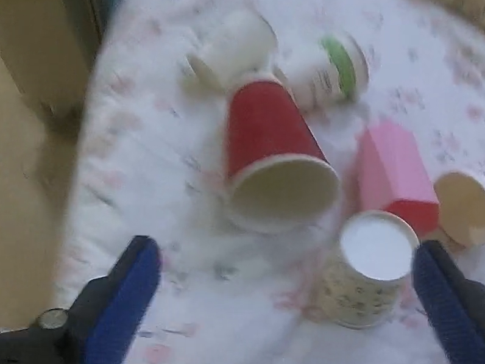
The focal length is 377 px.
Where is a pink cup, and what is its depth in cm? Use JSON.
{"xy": [396, 173], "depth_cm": 28.5}
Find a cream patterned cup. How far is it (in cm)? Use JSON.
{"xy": [366, 270], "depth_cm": 22.0}
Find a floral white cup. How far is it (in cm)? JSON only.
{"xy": [484, 197], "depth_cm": 26.4}
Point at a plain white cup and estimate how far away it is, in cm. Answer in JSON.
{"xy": [231, 48], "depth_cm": 38.0}
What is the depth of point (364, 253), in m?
0.230
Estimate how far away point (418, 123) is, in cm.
40.3
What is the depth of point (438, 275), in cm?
9.3
